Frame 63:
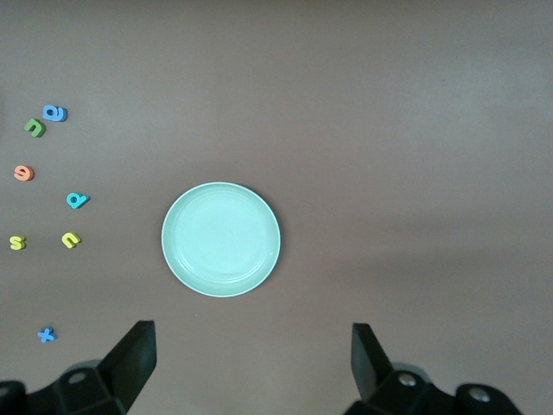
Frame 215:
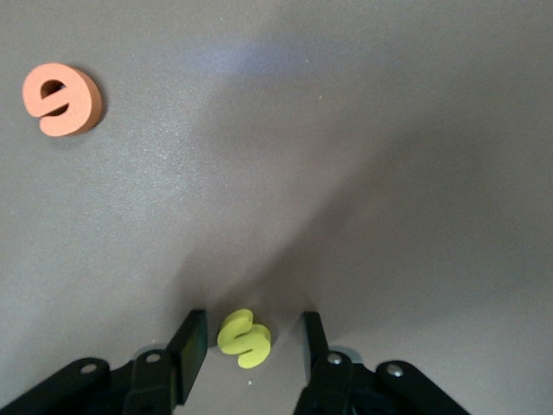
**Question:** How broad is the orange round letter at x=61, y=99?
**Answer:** 3 cm

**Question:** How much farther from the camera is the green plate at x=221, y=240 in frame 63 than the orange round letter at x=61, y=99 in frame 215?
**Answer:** 45 cm

